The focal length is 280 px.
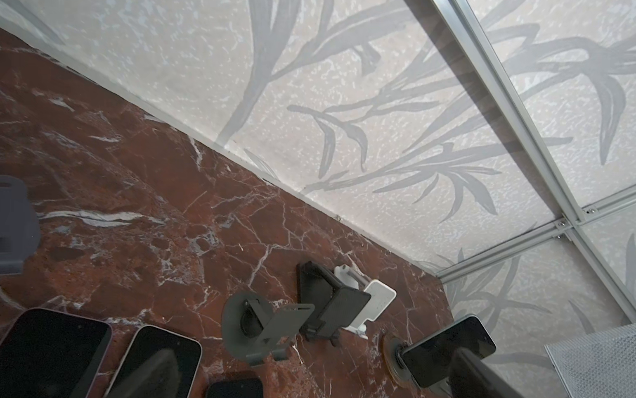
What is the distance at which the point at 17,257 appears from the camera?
0.223 m

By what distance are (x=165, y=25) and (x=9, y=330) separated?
36.8cm

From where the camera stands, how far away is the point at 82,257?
28.1cm

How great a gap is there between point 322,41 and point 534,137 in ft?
1.364

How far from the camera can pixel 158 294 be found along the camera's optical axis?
1.027ft

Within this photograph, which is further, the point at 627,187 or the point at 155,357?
the point at 627,187

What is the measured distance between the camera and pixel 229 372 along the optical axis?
0.323 metres

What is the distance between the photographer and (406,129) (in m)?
0.539

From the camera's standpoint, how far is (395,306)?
641 mm

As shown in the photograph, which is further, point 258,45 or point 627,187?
point 627,187

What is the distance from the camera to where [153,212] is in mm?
357

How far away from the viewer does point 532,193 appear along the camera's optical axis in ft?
2.264

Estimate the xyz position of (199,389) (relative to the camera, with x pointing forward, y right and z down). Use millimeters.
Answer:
(294, -129, 193)

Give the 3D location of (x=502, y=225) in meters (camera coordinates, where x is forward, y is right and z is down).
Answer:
(0.783, 0.517, 0.070)

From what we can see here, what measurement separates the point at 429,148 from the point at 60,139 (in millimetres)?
588

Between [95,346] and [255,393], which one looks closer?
[95,346]

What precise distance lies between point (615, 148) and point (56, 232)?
96.0cm

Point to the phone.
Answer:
(448, 349)
